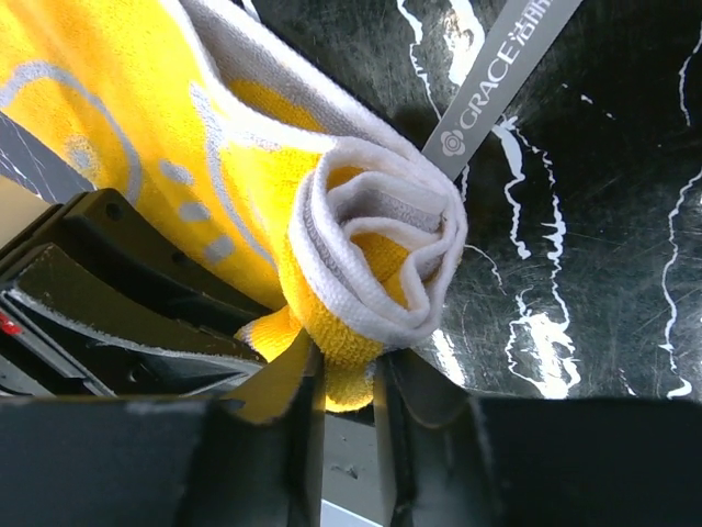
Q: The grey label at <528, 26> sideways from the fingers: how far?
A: Probably 3.9 cm right.
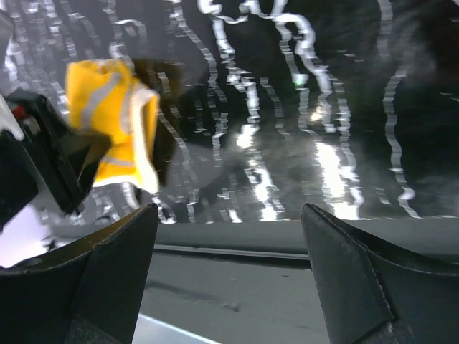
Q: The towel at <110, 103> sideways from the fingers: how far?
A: Probably 10.9 cm left.
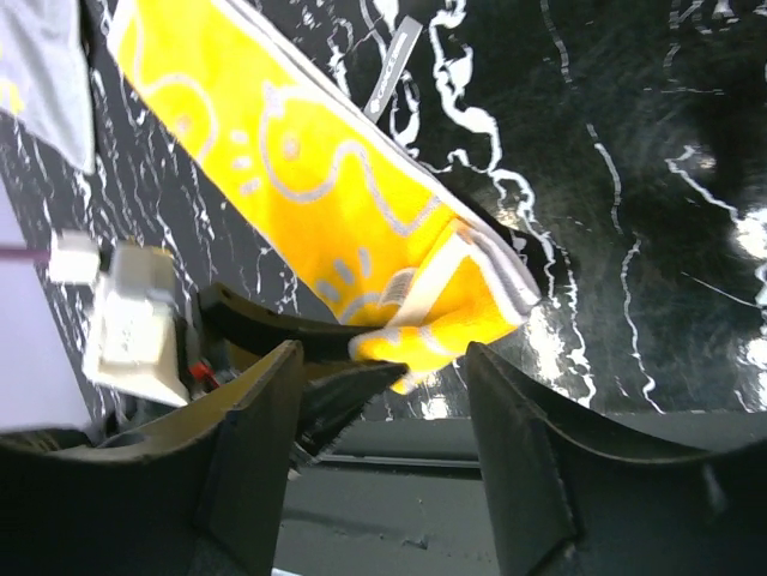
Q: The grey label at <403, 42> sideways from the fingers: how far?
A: Probably 1.1 cm right.
